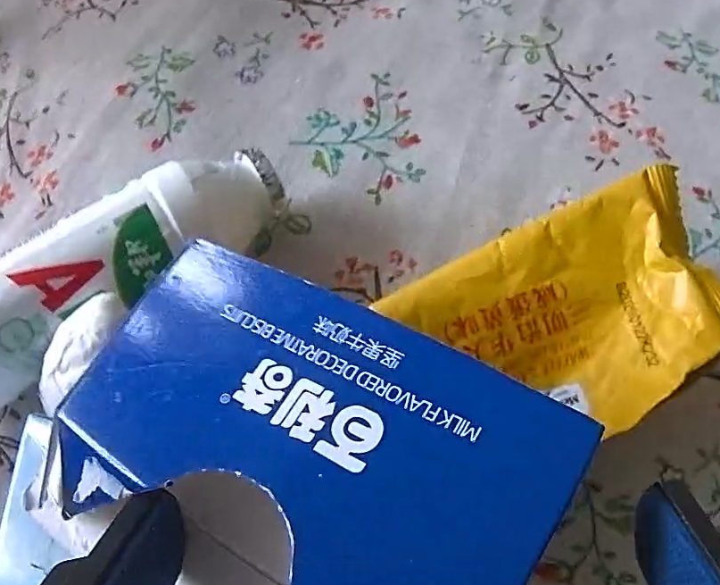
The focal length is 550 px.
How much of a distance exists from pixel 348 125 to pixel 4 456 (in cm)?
16.5

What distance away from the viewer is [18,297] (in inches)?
5.65

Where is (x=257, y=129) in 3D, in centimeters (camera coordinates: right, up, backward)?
(-3.9, 6.0, -22.6)

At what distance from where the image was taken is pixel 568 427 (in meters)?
0.11

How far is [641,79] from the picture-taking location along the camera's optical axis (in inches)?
8.69

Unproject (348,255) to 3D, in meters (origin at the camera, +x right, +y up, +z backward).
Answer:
(-0.004, 0.011, -0.195)

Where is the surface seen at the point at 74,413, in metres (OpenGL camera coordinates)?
(-0.057, -0.024, -0.114)

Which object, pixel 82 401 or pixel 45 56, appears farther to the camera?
pixel 45 56

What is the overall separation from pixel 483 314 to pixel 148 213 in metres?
0.09

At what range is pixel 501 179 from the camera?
206 millimetres

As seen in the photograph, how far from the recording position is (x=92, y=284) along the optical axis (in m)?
0.15

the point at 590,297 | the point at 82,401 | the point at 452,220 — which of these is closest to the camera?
the point at 82,401

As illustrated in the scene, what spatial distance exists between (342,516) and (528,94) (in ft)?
0.58

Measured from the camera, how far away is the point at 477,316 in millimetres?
152

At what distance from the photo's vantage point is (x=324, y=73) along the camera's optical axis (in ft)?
0.78

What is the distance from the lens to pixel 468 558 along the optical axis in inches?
3.78

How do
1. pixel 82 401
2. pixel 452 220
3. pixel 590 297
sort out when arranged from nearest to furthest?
pixel 82 401 < pixel 590 297 < pixel 452 220

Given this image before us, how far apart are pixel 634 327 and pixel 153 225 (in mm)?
127

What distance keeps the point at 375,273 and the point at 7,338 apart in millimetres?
109

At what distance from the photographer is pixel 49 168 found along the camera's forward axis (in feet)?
0.74

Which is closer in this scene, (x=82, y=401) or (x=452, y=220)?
(x=82, y=401)

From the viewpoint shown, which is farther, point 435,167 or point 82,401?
point 435,167

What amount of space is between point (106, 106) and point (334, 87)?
0.10 metres
